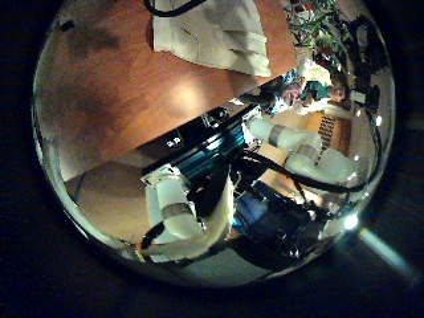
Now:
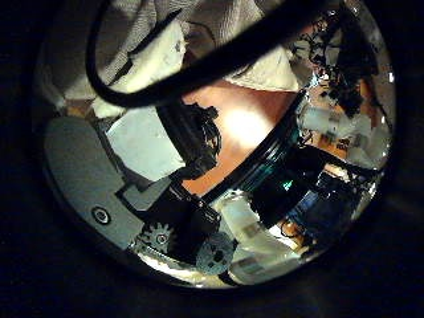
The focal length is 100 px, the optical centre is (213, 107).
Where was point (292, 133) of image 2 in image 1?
[236, 135]
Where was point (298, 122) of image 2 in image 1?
[244, 126]
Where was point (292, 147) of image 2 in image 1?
[235, 150]
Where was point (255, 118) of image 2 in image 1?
[192, 95]
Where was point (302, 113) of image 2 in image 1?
[249, 120]
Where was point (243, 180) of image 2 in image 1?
[181, 160]
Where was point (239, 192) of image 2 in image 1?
[176, 172]
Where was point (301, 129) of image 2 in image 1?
[246, 134]
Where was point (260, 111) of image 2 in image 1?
[197, 92]
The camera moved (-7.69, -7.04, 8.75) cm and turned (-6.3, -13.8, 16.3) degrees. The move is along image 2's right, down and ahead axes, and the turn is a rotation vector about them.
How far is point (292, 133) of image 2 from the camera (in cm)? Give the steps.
Match in image 1: (236, 135)
Lens distortion: too large to triangulate
Depth ≈ 32.0 cm
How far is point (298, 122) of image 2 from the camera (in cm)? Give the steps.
Match in image 1: (244, 126)
Lens distortion: too large to triangulate
Depth ≈ 31.1 cm
